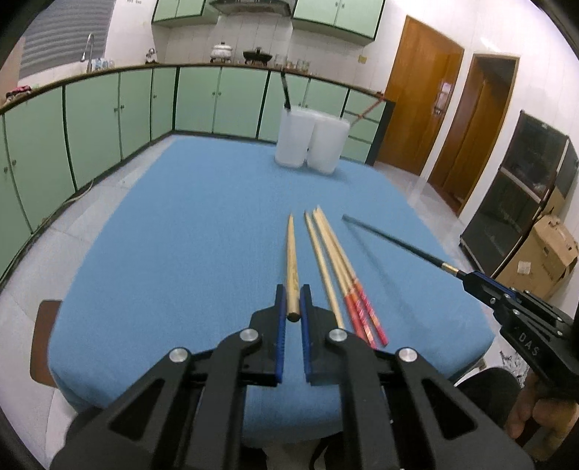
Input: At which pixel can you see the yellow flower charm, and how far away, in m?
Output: Can't see any yellow flower charm
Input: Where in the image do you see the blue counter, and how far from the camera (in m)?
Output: (x=173, y=232), 0.26 m
